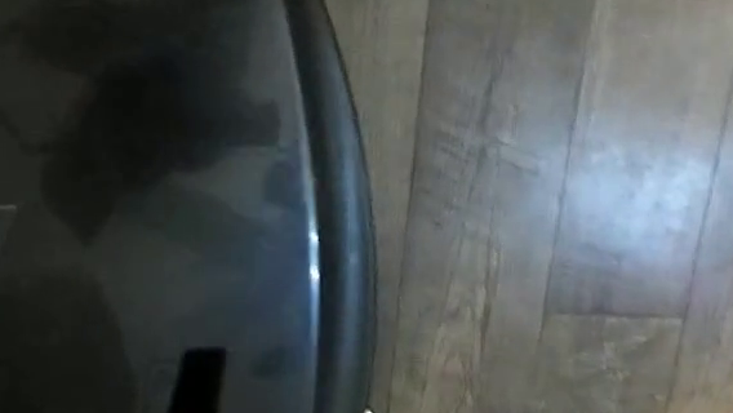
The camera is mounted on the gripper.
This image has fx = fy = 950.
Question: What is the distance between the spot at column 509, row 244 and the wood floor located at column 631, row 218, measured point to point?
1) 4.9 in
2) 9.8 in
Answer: 1) 4.9 in

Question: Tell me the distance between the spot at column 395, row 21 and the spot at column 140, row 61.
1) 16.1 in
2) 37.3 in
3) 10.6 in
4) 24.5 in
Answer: 4) 24.5 in

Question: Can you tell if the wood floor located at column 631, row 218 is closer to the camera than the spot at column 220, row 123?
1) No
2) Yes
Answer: 1) No

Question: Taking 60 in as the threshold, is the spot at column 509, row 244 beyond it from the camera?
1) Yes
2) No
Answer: 2) No

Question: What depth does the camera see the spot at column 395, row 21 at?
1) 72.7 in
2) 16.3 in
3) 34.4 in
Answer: 3) 34.4 in

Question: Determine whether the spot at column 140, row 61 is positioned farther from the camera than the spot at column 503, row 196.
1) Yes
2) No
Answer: 2) No

